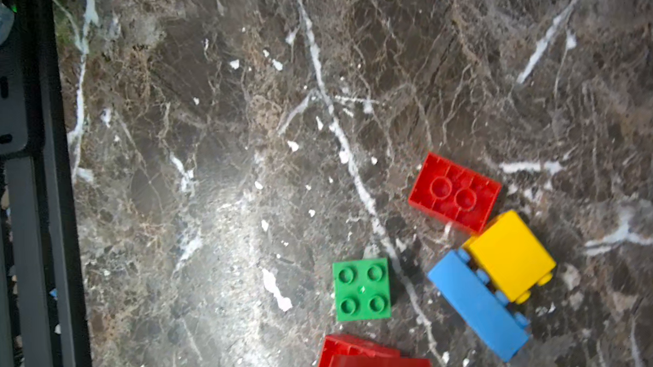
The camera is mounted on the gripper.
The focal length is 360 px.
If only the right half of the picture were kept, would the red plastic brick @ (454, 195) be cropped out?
no

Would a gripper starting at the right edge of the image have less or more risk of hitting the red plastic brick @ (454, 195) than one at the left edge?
more

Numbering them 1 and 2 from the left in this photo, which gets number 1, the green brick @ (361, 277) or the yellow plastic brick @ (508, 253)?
the green brick

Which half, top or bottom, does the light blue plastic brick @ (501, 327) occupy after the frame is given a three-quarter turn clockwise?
top

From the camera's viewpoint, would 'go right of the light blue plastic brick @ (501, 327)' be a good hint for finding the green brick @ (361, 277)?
no

